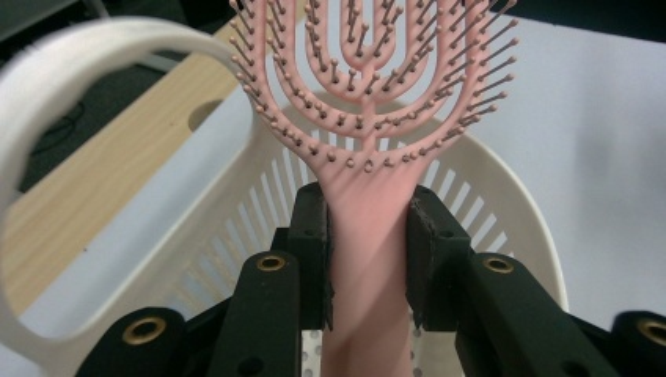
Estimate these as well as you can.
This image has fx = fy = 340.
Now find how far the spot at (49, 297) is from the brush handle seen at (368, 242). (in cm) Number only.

20.6

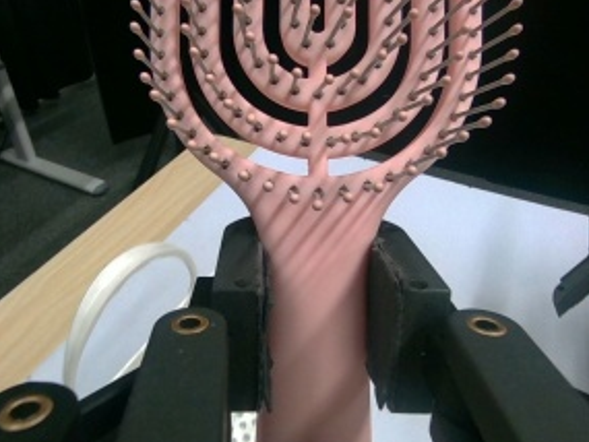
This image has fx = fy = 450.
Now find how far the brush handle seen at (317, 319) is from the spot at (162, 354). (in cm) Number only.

3.6

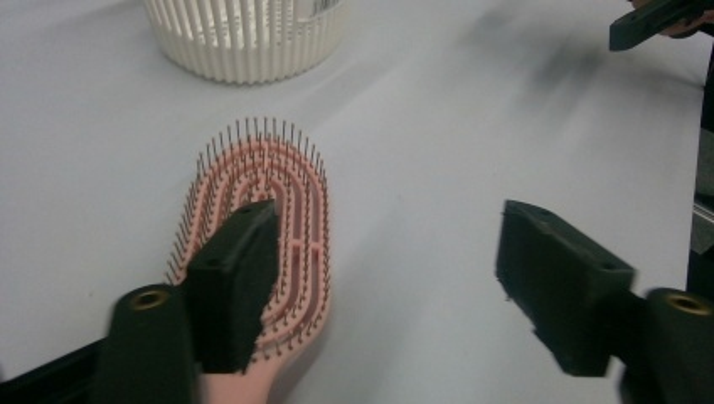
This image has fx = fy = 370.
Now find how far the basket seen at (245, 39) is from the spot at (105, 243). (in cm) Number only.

14.0

